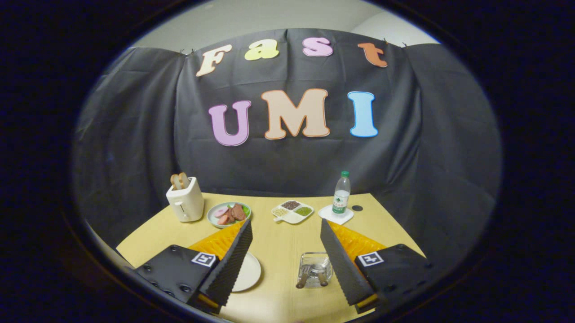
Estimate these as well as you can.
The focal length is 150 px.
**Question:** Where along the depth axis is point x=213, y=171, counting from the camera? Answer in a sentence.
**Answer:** In camera coordinates, point x=213, y=171 has a depth of 89.6 cm.

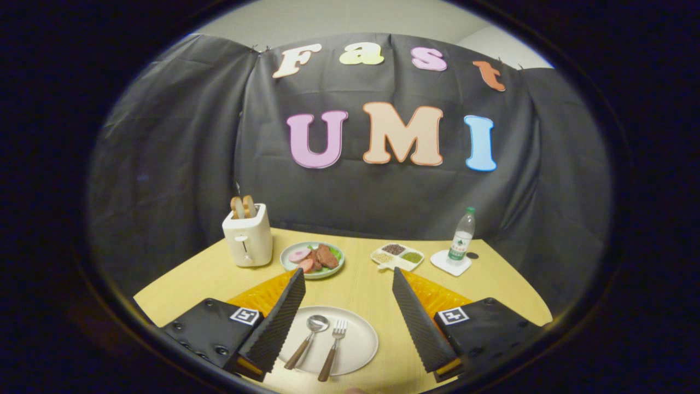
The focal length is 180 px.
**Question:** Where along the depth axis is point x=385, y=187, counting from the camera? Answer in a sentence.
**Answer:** In camera coordinates, point x=385, y=187 has a depth of 78.4 cm.

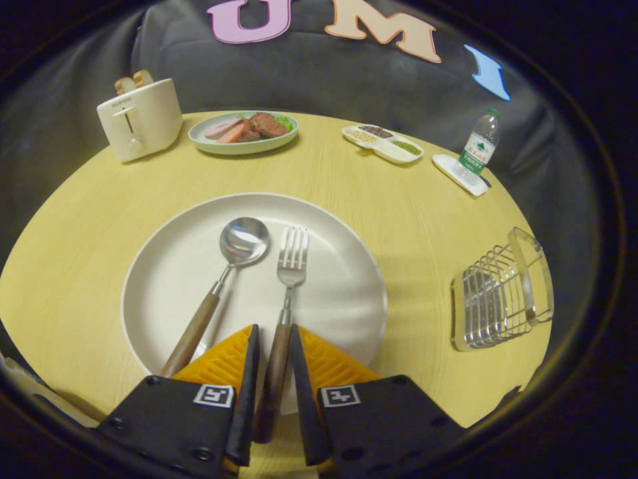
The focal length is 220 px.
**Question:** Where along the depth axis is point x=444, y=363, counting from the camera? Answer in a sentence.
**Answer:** In camera coordinates, point x=444, y=363 has a depth of 16.4 cm.

